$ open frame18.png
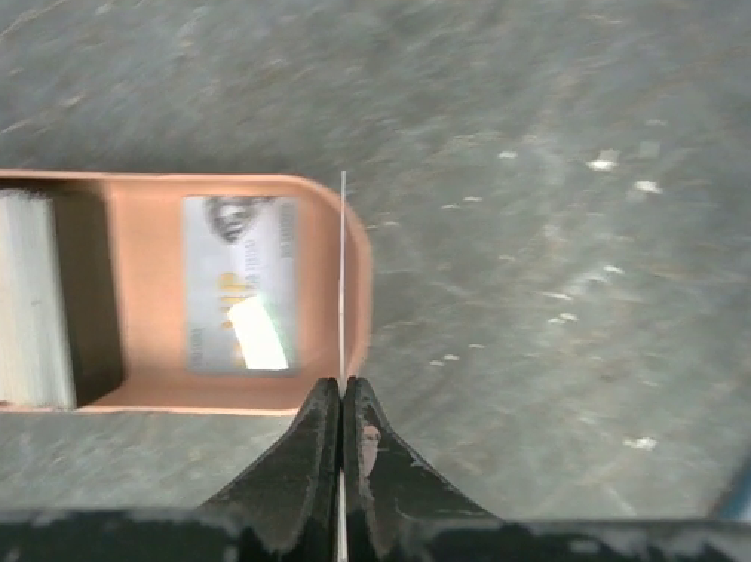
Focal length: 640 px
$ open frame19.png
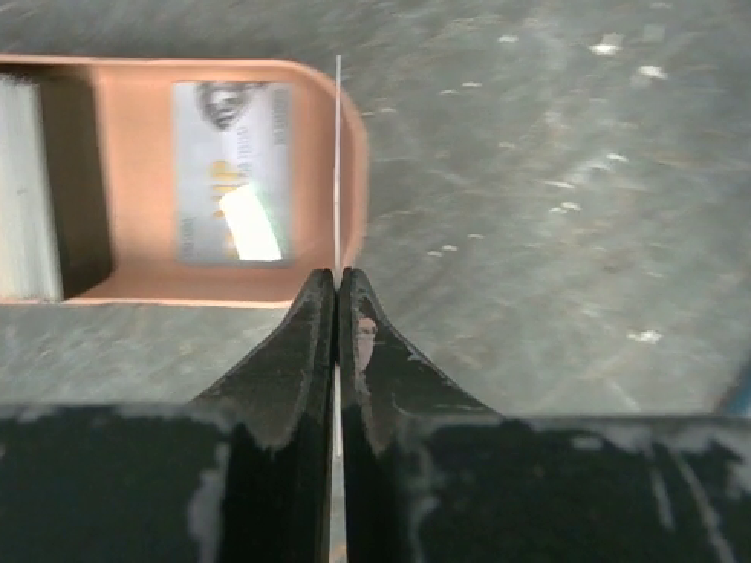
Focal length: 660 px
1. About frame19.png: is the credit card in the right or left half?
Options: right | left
left
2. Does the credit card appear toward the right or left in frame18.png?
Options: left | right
left
